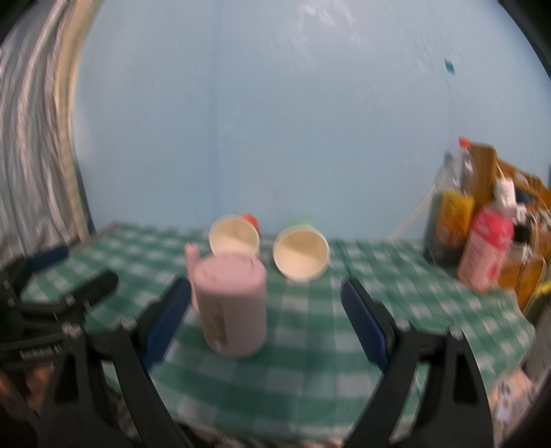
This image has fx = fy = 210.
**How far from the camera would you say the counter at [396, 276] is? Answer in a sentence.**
In camera coordinates, the counter at [396, 276] has a depth of 0.311 m.

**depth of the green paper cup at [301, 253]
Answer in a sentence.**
The green paper cup at [301, 253] appears at a camera distance of 0.381 m.

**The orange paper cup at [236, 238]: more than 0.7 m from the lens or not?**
No

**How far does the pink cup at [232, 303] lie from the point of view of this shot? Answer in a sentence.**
The scene depth at the pink cup at [232, 303] is 0.163 m.

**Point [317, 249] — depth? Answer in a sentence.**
Seen from the camera, point [317, 249] lies at a depth of 0.347 m.

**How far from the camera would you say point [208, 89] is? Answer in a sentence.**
The estimated depth of point [208, 89] from the camera is 0.379 m.

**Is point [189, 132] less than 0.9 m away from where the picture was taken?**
Yes

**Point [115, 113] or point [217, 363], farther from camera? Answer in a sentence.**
In terms of distance to the camera, between point [115, 113] and point [217, 363] the larger belongs to point [115, 113].

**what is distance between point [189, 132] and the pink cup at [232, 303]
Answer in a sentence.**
The 3D distance between point [189, 132] and the pink cup at [232, 303] comes to 0.398 m.

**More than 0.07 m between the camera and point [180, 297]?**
Yes

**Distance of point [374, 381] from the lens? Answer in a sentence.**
Point [374, 381] sits 0.147 m from the camera.

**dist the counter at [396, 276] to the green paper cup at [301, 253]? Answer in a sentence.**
The distance from the counter at [396, 276] to the green paper cup at [301, 253] is 0.179 m.

